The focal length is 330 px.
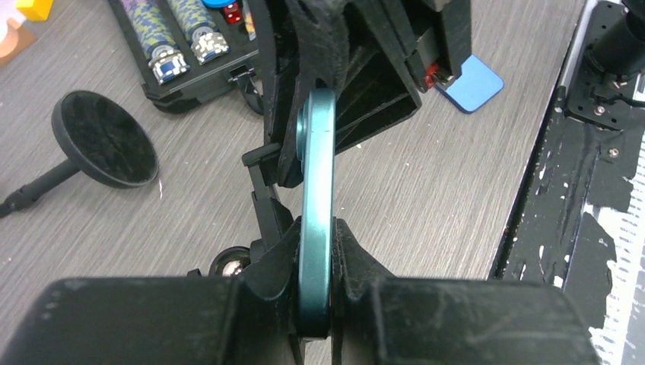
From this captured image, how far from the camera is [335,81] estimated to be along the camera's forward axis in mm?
102

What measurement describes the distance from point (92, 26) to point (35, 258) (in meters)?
0.33

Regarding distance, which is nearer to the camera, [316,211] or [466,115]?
[316,211]

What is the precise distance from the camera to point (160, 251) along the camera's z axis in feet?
1.20

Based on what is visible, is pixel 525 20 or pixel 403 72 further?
pixel 525 20

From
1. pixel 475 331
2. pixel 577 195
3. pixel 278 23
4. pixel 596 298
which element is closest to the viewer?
pixel 475 331

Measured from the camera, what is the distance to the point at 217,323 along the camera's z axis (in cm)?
3.3

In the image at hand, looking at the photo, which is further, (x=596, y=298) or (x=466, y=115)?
(x=466, y=115)

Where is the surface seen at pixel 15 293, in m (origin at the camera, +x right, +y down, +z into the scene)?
(-0.331, 0.118, 0.351)

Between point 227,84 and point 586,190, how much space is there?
0.45 metres

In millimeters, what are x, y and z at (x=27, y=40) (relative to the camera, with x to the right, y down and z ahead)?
(-411, -199, 455)

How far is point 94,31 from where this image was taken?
464mm

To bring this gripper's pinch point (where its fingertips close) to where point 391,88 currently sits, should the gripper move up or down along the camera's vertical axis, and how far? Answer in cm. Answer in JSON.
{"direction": "up", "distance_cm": 5.8}

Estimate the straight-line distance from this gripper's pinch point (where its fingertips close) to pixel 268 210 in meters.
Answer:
0.02

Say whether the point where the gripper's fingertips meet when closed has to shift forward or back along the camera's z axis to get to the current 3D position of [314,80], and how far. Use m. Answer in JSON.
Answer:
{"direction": "back", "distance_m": 0.038}

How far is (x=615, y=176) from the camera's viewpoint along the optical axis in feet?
1.25

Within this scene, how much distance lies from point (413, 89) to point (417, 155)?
0.897 ft

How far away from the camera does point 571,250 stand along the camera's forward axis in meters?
0.36

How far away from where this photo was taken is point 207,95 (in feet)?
1.33

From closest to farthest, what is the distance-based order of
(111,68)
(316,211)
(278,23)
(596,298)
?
1. (316,211)
2. (278,23)
3. (596,298)
4. (111,68)

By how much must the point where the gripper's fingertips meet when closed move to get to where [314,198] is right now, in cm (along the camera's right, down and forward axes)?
(0.1, -1.4, -6.5)

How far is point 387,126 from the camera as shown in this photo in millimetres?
161

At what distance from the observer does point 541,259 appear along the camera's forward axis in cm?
35.5

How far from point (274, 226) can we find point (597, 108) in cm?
45.7

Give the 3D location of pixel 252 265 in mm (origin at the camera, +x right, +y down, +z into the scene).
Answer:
(-19, 22, 89)

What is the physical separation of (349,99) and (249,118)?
11.76 inches

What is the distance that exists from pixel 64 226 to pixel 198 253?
0.533ft
